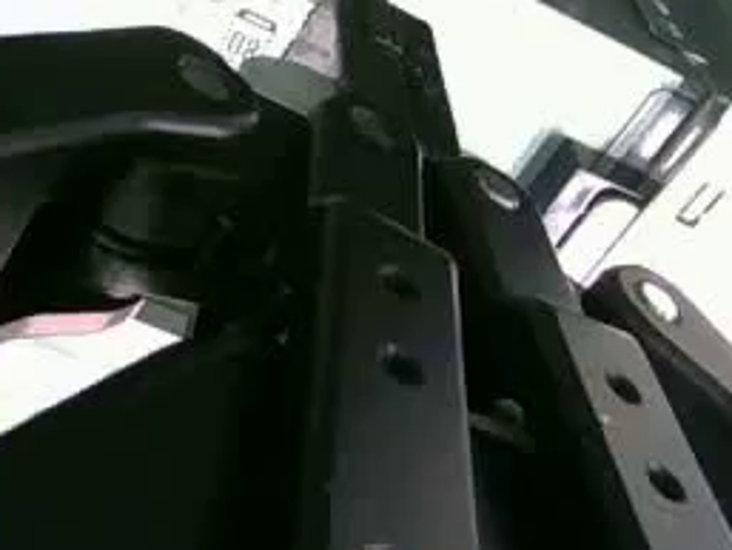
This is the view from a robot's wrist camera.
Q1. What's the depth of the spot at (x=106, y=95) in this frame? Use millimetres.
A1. 101 millimetres

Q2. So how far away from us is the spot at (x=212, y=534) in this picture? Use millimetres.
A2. 74 millimetres

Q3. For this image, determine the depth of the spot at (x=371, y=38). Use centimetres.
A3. 14.3 centimetres

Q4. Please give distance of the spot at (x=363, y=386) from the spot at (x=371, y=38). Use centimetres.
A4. 7.4 centimetres

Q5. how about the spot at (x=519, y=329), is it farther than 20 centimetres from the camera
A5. No

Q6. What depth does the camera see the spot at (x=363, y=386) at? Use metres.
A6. 0.079 metres

